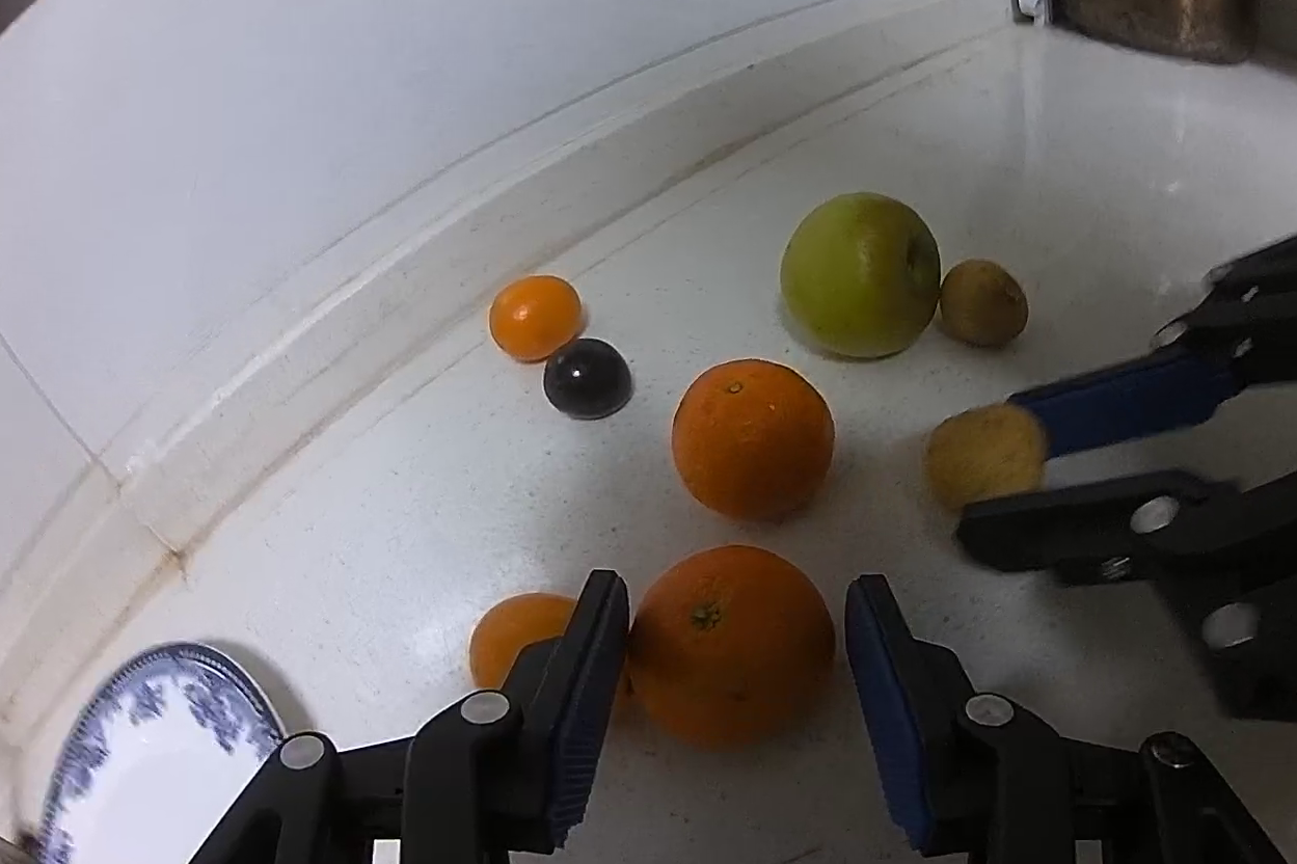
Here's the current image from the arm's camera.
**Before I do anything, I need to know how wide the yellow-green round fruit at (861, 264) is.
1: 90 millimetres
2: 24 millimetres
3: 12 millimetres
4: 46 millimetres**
4: 46 millimetres

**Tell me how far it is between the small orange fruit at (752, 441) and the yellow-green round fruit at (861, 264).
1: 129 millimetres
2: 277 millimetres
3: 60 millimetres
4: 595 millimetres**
3: 60 millimetres

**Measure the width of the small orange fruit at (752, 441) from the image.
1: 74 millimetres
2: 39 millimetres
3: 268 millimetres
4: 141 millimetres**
2: 39 millimetres

